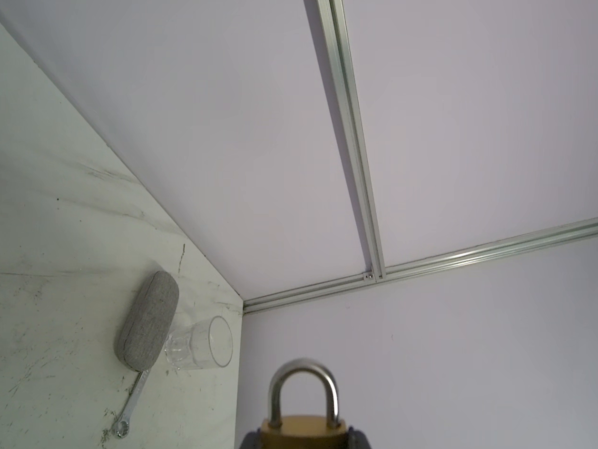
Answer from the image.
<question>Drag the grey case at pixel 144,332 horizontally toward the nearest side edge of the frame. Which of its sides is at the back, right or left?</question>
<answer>right</answer>
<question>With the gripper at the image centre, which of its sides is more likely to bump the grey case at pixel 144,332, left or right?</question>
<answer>left</answer>
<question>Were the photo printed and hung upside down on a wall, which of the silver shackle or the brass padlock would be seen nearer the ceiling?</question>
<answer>the brass padlock</answer>
